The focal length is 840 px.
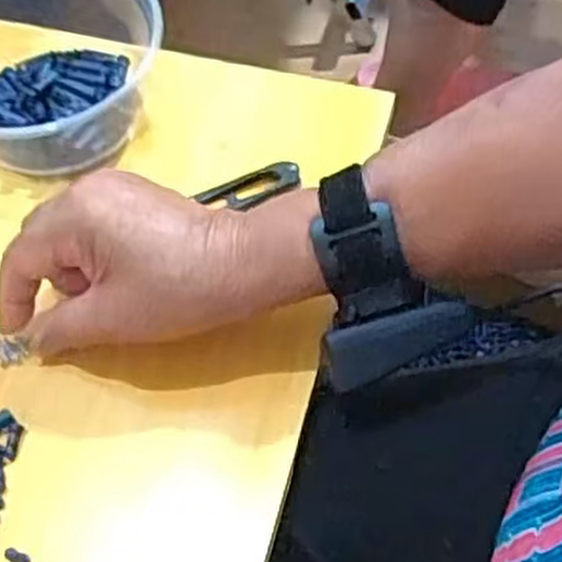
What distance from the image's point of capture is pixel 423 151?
0.366 m

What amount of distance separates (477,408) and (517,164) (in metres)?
0.143

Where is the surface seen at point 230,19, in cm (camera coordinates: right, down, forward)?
(-6.9, -37.2, 130.9)

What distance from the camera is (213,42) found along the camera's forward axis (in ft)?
4.215

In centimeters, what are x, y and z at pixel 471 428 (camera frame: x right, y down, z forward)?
(10.1, 7.8, 43.4)

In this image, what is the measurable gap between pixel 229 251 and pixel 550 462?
0.165 meters

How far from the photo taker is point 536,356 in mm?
432

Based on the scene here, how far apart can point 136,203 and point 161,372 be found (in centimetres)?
8.2

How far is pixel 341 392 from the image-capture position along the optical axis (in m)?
0.425

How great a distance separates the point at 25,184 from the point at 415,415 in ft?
0.807

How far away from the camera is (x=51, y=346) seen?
41.6cm

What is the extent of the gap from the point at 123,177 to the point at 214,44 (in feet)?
3.064

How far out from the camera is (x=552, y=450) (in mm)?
337

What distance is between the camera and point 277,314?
1.316ft

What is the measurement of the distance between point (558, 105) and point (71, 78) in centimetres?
28.4

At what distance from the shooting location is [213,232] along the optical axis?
1.268 feet

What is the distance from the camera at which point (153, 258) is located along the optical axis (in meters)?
0.379

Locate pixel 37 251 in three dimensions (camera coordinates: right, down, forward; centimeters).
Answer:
(-10.7, -1.1, 38.8)
